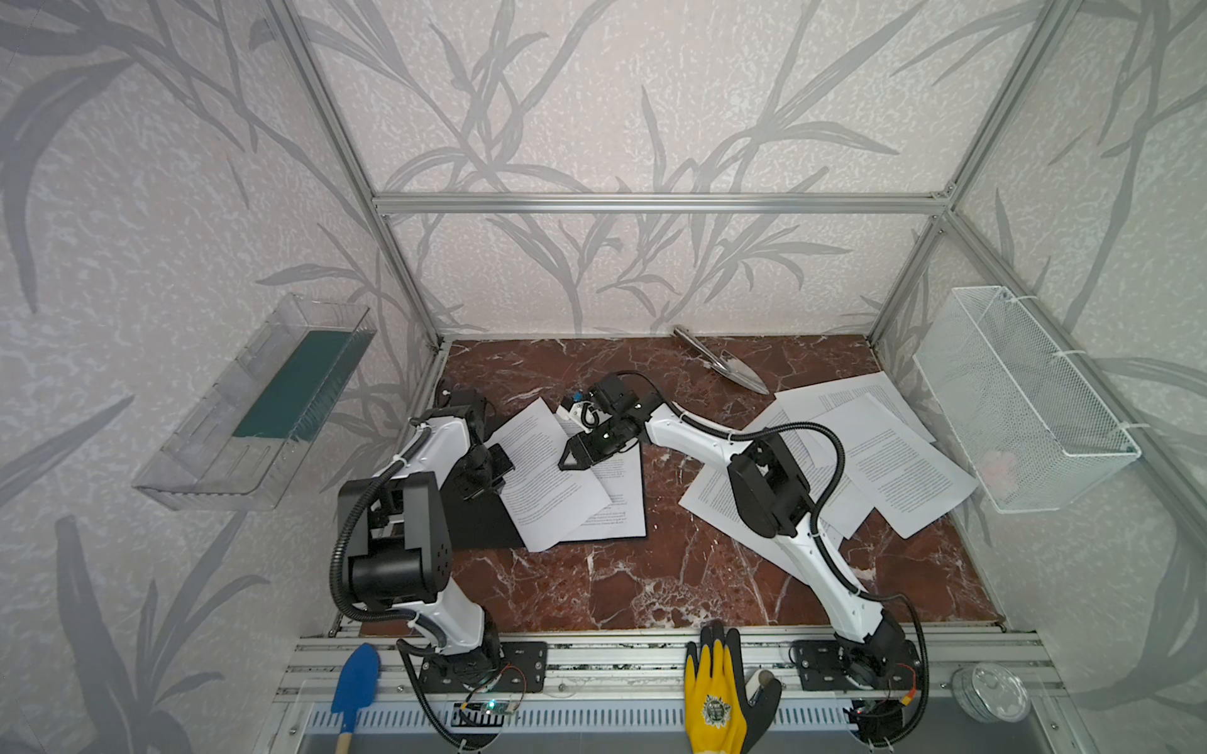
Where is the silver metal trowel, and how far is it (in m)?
(725, 364), 1.172 m
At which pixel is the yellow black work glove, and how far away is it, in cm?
(715, 688), 71.9 cm
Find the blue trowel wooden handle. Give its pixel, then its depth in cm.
(356, 686), 74.1 cm
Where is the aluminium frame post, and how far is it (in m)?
(432, 336), 1.233 m
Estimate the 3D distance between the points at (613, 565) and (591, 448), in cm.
22.1
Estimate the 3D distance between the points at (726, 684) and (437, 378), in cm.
93.0
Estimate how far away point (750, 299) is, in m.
1.20
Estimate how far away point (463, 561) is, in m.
0.87
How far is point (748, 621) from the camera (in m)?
0.80
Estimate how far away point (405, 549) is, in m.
0.47
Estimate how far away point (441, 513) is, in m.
0.50
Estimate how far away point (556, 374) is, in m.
1.16
